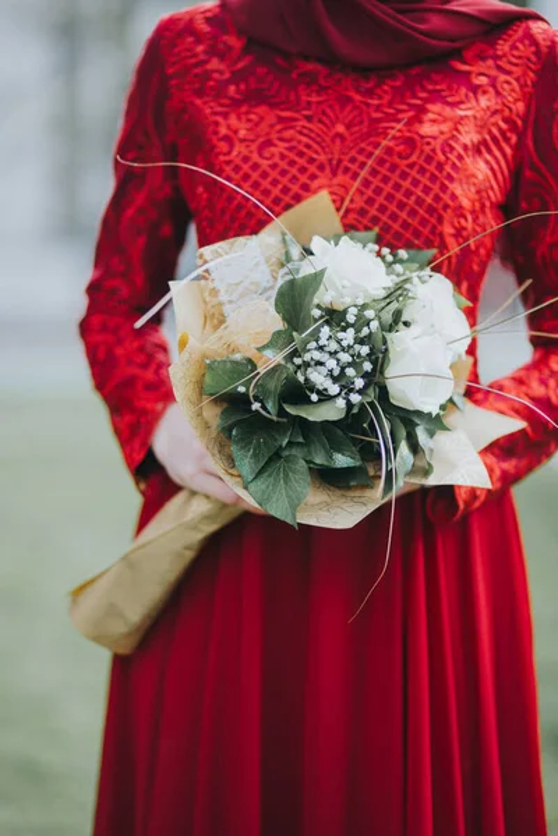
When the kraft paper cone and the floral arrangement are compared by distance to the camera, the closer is the floral arrangement.
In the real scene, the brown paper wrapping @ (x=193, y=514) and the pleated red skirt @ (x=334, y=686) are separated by 0.2 meters, point to point.
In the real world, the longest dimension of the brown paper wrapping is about 0.4 meters.
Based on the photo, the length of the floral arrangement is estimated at 0.3 meters.
